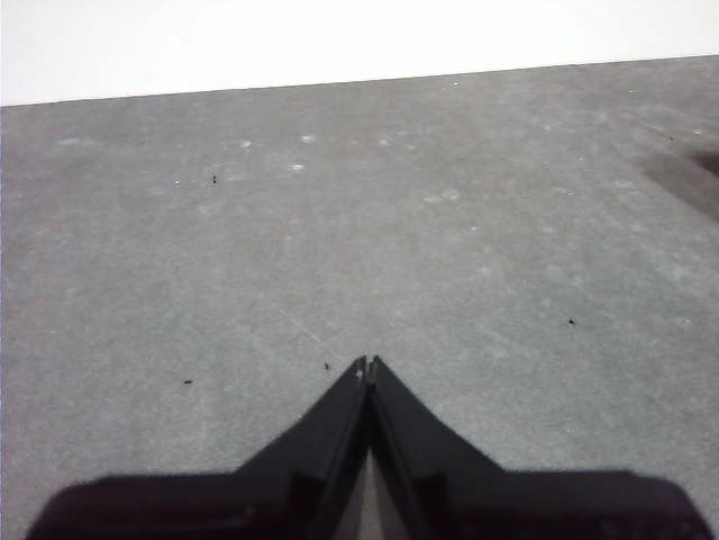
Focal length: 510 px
The z-distance from the camera to the surface at x=556, y=303 is 317 mm.
Of the surface at x=125, y=226 and the surface at x=164, y=176, the more remote from the camera is the surface at x=164, y=176.
The depth of the surface at x=680, y=74 exceeds that of the surface at x=17, y=360 by 419 mm.
The range from the camera to the surface at x=25, y=56 is 622 mm.
From the surface at x=191, y=53 to the surface at x=17, y=360 it is 496 mm.
Measured from the camera, the surface at x=191, y=53 is 654 mm away.
